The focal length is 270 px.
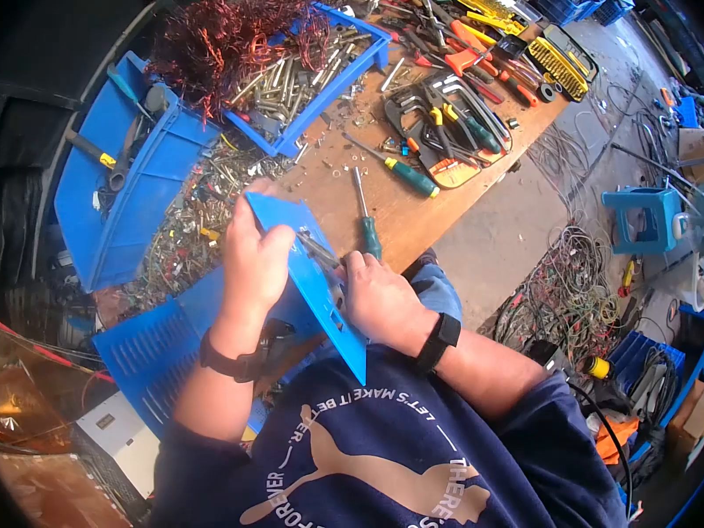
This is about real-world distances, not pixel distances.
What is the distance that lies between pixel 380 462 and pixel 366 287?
17.9 cm

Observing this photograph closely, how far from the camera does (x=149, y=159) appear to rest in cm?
33.9

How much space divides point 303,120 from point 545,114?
514 mm

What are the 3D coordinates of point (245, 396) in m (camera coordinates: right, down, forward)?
(-0.118, 0.147, 0.256)

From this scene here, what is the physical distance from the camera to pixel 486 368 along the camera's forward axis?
227mm

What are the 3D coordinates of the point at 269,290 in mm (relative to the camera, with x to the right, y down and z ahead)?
(-70, 22, 222)

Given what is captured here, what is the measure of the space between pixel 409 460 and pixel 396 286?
0.605 feet

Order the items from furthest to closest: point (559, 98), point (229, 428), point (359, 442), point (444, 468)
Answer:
point (559, 98), point (229, 428), point (359, 442), point (444, 468)

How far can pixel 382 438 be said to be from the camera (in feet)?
0.681

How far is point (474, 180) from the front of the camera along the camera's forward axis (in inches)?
17.82

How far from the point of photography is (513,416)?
0.189 m

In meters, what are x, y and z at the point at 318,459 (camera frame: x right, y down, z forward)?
(-0.031, 0.182, 0.203)

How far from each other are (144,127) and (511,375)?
874 millimetres

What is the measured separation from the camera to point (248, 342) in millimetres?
231

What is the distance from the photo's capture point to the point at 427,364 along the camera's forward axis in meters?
0.254

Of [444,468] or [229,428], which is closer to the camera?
[444,468]

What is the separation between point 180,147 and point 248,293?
15.21 inches

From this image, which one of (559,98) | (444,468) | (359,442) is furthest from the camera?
(559,98)

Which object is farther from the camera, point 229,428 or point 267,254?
point 229,428

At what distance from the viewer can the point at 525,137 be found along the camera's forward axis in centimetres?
43.0

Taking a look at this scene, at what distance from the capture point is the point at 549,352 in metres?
1.061

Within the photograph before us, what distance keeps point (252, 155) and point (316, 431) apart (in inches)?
18.80
